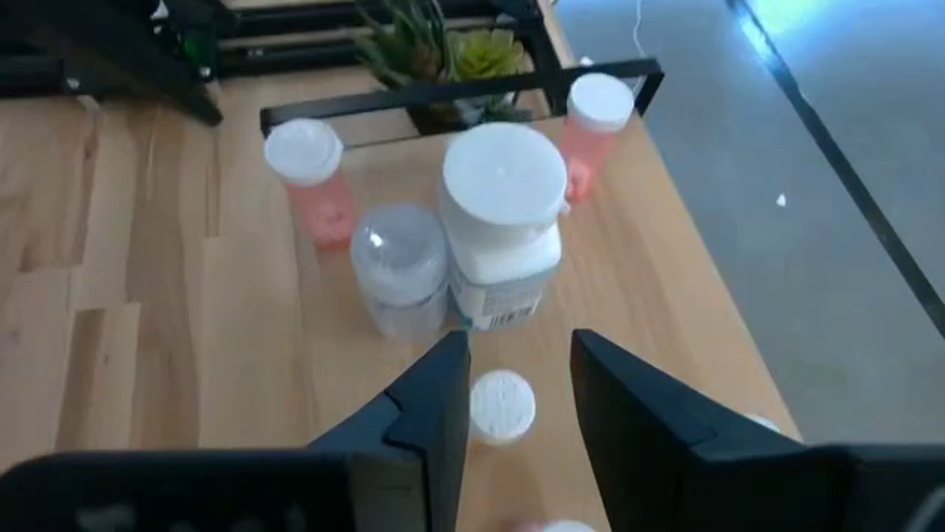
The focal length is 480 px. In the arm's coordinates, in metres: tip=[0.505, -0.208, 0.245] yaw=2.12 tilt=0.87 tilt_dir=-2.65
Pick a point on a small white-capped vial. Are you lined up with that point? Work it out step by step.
Small white-capped vial: at (501, 407)
Spot straight below the gripper: (512, 379)
Gap right in the image ≈ -0.003 m
Gap up in the image ≈ -0.007 m
Image right, in the arm's axes = (cos(yaw), sin(yaw)) = (cos(2.12), sin(2.12)) = (-0.522, 0.853)
Image up, in the arm's axes = (-sin(yaw), cos(yaw)) = (-0.853, -0.522)
Move = gap right · image right + gap up · image up = -0.003 · (-0.522, 0.853) + (-0.007) · (-0.853, -0.522) = (0.008, 0.001) m
Goal = tip + move = (0.505, -0.208) + (0.008, 0.001) = (0.513, -0.207) m
Distance to move = √(0.008² + 0.001²) = 0.008 m
Lined up (within 0.02 m)? 0.008 < 0.02, so yes
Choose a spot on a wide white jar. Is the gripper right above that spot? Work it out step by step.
Wide white jar: at (502, 222)
Spot straight below the gripper: (512, 379)
Gap right in the image ≈ -0.004 m
Gap up in the image ≈ 0.043 m
Image right, in the arm's axes = (cos(yaw), sin(yaw)) = (cos(2.12), sin(2.12)) = (-0.522, 0.853)
Image up, in the arm's axes = (-sin(yaw), cos(yaw)) = (-0.853, -0.522)
Move = gap right · image right + gap up · image up = -0.004 · (-0.522, 0.853) + 0.043 · (-0.853, -0.522) = (-0.035, -0.026) m
Goal = tip + move = (0.505, -0.208) + (-0.035, -0.026) = (0.470, -0.234) m
Distance to move = √((-0.035)² + (-0.026)²) = 0.044 m
Lined up (within 0.02 m)? 0.044 ≥ 0.02, so no
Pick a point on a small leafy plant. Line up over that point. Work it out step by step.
Small leafy plant: at (431, 52)
Spot straight below the gripper: (512, 379)
Gap right in the image ≈ -0.040 m
Gap up in the image ≈ 0.272 m
Image right, in the arm's axes = (cos(yaw), sin(yaw)) = (cos(2.12), sin(2.12)) = (-0.522, 0.853)
Image up, in the arm's axes = (-sin(yaw), cos(yaw)) = (-0.853, -0.522)
Move = gap right · image right + gap up · image up = -0.040 · (-0.522, 0.853) + 0.272 · (-0.853, -0.522) = (-0.211, -0.176) m
Goal = tip + move = (0.505, -0.208) + (-0.211, -0.176) = (0.294, -0.384) m
Distance to move = √((-0.211)² + (-0.176)²) = 0.275 m
Lined up to begin with (within 0.02 m)? 0.275 ≥ 0.02, so no
